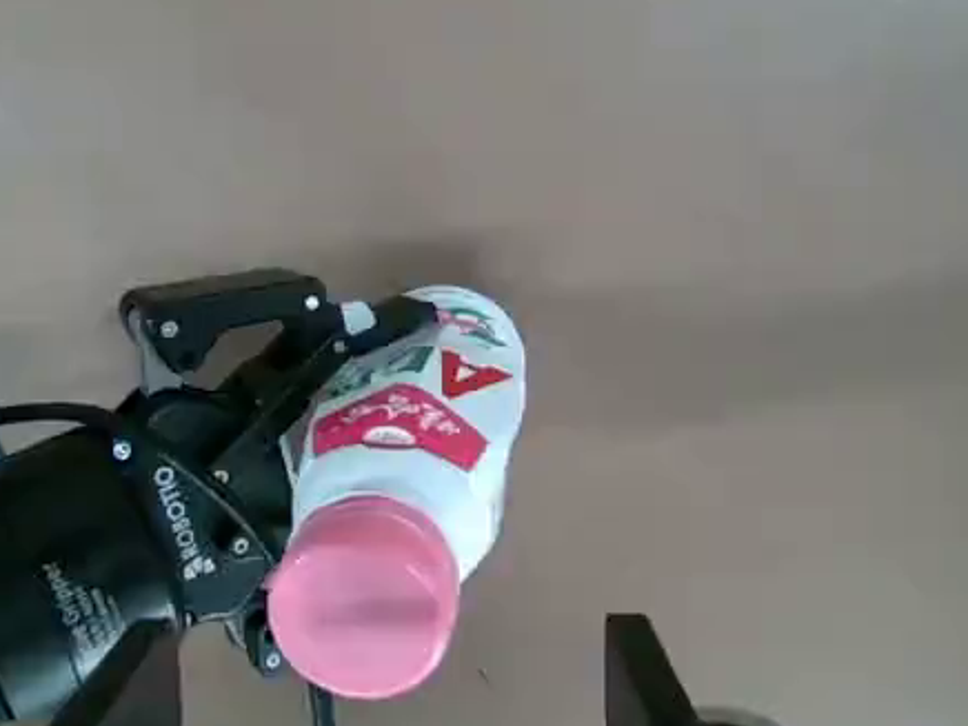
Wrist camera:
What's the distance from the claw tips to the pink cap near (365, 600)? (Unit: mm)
26 millimeters
